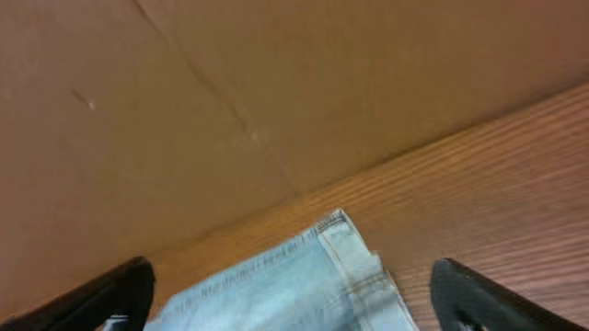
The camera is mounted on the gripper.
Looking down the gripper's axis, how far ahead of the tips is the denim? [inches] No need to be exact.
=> Close to 5 inches.
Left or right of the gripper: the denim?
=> Right!
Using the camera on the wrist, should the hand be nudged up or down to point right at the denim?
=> It has to go down to point at the denim.
